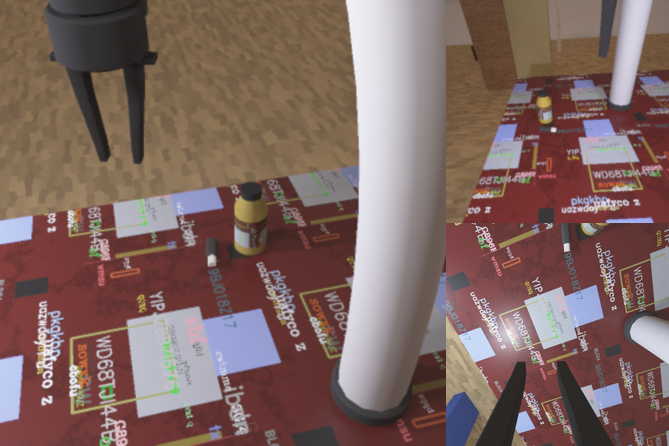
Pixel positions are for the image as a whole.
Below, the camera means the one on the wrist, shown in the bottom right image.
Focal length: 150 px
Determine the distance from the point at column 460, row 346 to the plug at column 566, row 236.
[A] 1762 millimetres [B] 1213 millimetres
B
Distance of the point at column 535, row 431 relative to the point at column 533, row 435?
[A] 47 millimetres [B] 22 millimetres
B
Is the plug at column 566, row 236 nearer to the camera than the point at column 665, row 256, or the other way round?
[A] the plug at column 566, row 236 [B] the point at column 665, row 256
A
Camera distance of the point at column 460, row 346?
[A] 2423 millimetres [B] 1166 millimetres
B
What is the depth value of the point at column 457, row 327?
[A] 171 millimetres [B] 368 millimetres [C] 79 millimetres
B
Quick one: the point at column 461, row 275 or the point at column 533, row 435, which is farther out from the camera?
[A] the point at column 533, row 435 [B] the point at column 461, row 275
A
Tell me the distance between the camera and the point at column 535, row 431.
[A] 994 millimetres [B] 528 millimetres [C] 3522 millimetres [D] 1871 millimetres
B
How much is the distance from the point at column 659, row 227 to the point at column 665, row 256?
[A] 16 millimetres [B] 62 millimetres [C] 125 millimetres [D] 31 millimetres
B
